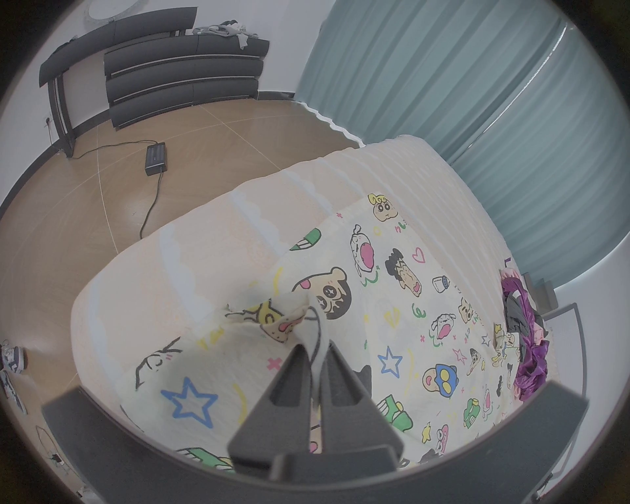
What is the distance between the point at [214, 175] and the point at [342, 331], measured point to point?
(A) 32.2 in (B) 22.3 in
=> (A) 32.2 in
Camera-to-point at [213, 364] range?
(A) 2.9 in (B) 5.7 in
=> (A) 2.9 in
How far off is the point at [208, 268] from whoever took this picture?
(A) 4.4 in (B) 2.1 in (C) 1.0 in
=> (A) 4.4 in
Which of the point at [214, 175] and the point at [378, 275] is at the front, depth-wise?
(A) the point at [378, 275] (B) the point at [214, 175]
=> (A) the point at [378, 275]
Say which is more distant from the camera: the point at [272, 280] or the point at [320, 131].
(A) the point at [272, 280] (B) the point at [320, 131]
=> (B) the point at [320, 131]
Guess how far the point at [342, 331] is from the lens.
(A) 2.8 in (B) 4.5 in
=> (B) 4.5 in
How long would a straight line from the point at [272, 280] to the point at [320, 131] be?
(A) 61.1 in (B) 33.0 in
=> (A) 61.1 in
